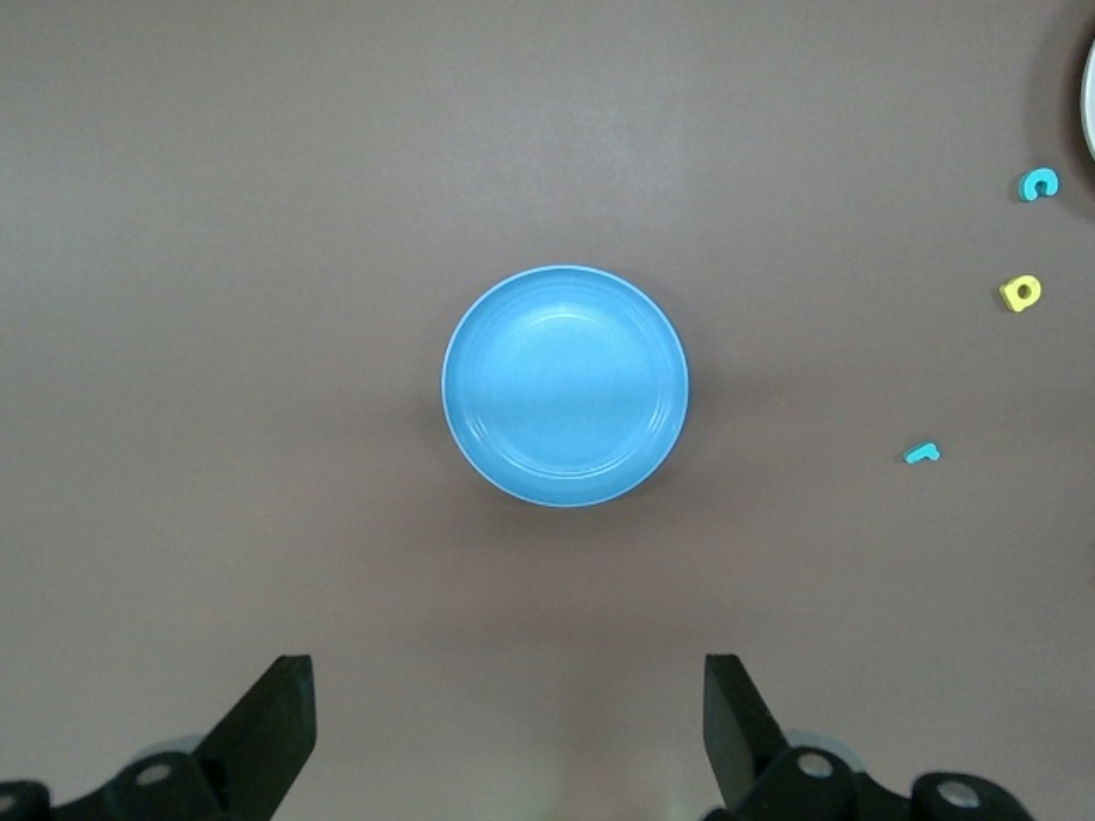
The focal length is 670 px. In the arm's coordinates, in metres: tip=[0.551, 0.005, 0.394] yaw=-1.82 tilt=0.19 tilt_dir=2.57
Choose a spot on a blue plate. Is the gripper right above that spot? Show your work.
Blue plate: pixel (565, 377)
Going straight down, the gripper lands at: (568, 367)
Gap right in the image ≈ -0.002 m
Gap up in the image ≈ -0.008 m
Image right, in the arm's axes = (cos(yaw), sin(yaw)) = (cos(-1.82), sin(-1.82)) = (-0.247, -0.969)
Image up, in the arm's axes = (-sin(yaw), cos(yaw)) = (0.969, -0.247)
Move = gap right · image right + gap up · image up = -0.002 · (-0.247, -0.969) + (-0.008) · (0.969, -0.247) = (-0.007, 0.004) m
Goal = tip + move = (0.551, 0.005) + (-0.007, 0.004) = (0.544, 0.009) m
Distance to move = √((-0.007)² + 0.004²) = 0.008 m
Lined up (within 0.02 m)? 0.008 < 0.02, so yes
